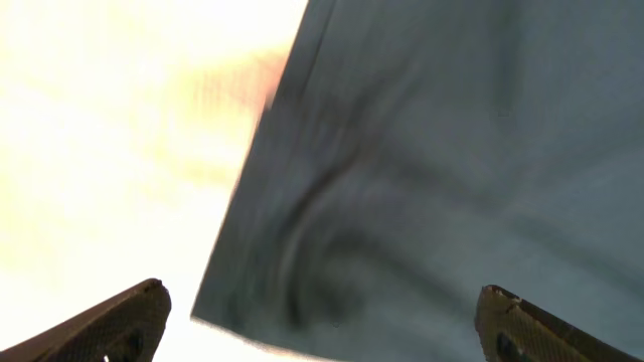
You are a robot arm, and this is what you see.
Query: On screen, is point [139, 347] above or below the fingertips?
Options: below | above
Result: below
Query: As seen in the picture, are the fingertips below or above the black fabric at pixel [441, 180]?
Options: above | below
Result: below
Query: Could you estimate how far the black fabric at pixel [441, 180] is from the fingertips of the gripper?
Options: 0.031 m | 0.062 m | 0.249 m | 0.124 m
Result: 0.124 m
